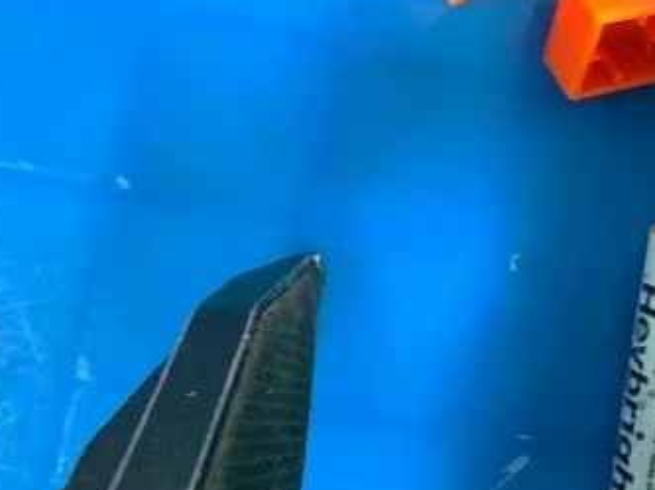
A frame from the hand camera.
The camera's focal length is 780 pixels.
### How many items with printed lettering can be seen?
There is one item with printed lettering.

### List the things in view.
Dark gripper finger, orange plastic piece, white item with black lettering, blue surface

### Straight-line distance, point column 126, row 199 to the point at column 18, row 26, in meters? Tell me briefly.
0.031 m

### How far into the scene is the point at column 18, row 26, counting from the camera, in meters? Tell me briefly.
0.118 m from the camera.

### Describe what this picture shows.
A dark, pointed gripper finger reaches over a scuffed, bright blue surface, with an orange plastic piece and a white item with black lettering partly in view at the right.

